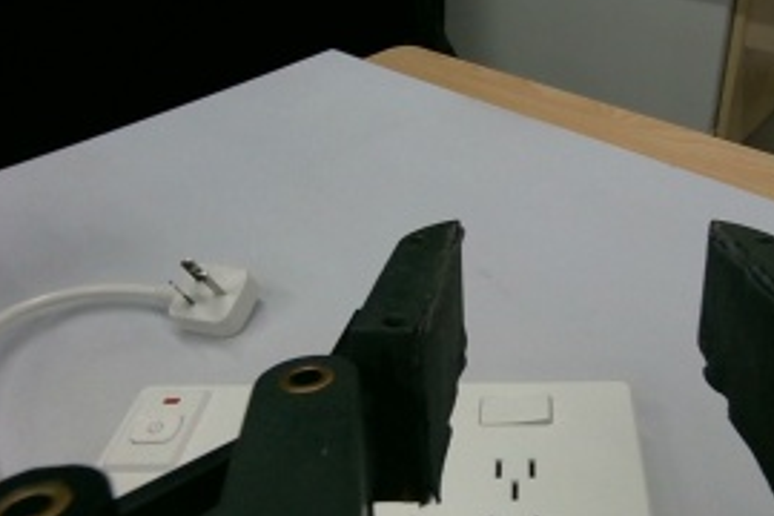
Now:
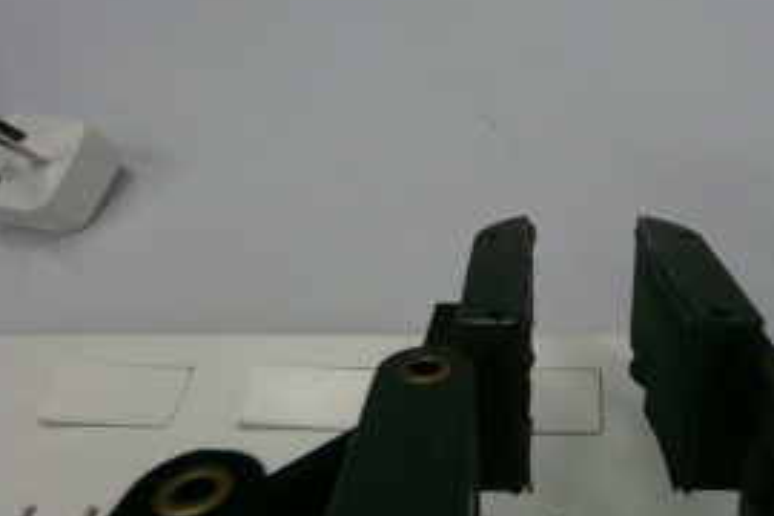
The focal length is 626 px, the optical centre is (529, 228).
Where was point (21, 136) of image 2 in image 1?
[204, 277]
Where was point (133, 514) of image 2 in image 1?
on the gripper
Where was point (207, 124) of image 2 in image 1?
[306, 271]
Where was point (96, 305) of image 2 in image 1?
[255, 378]
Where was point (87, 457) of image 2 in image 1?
hidden
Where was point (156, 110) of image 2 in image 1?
[270, 261]
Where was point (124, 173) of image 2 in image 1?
[259, 301]
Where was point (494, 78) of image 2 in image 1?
[487, 247]
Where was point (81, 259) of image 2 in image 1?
[240, 352]
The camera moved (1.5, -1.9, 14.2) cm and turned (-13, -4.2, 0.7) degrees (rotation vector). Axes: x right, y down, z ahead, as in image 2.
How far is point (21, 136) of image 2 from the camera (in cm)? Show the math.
Same point in image 1: (204, 277)
Lens distortion: small
Without the rotation = (204, 277) rotated by (13, 4.2, -0.7) degrees = (258, 138)
Disparity in x = 258 - 21 = 237 px
Pixels from centre = 258 - 529 = -271 px
Depth = (focal length * move right - pixels from centre * move ahead) / disparity = (626 * 1.5 - (-271) * 14.2) / 237 = (939 - (-3848.2)) / 237 = 4787.2 / 237 = 20.2 cm
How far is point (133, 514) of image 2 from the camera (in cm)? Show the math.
Same point in image 1: it moves with the camera, so can't triangulate
Depth by eye: about 5.4 cm
